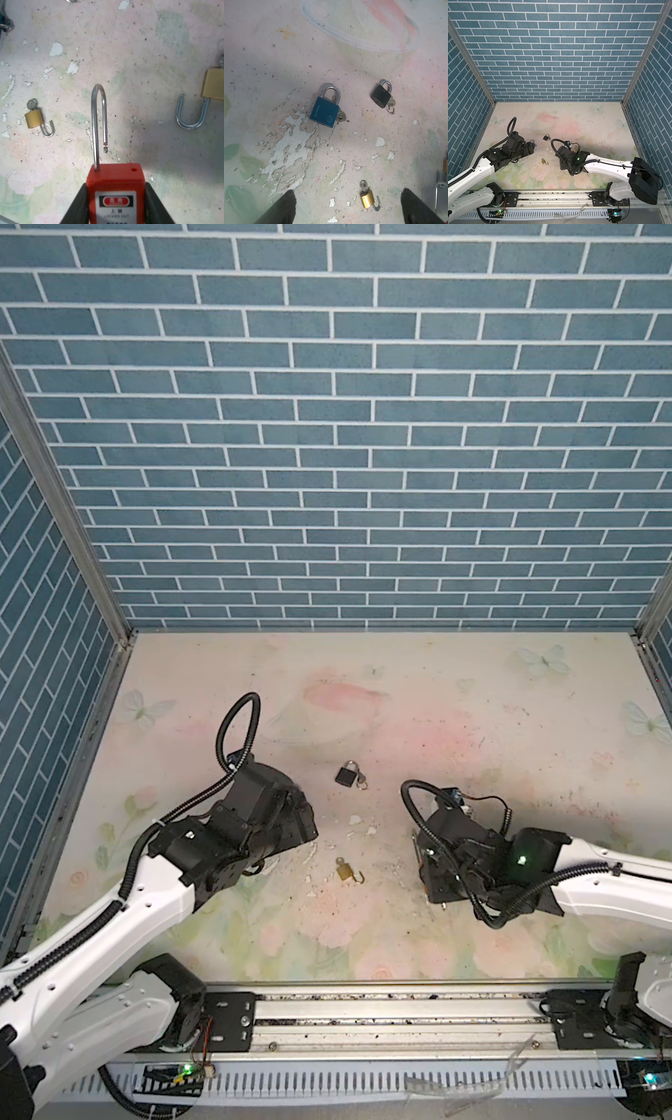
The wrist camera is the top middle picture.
Q: What move in the plane perpendicular to the gripper's axis makes the tool tip face the shut blue padlock @ (325, 112) head-on in cm?
A: 3.1 to the left, then 1.4 up
Q: Ignoring left-right and up-down, how far ahead of the fingers along the gripper's pointing direction is the small brass padlock @ (367, 200) in cm? Number only.
A: 7.0
Q: Tell me the gap between the fingertips and the shut black padlock @ (382, 97). Report lengths in cm. Number only.
A: 18.2
Q: Quick one: in the hand's frame, is the small brass padlock @ (367, 200) up or down from the tool line, and how far in cm?
A: 11.4 down
Q: Distance from the end of the fingers to the key @ (363, 185), please. Report lengths in cm. Number only.
A: 13.5
Q: Would you need to slide right to line up with the small brass padlock @ (367, 200)? (Y/N)
A: Y
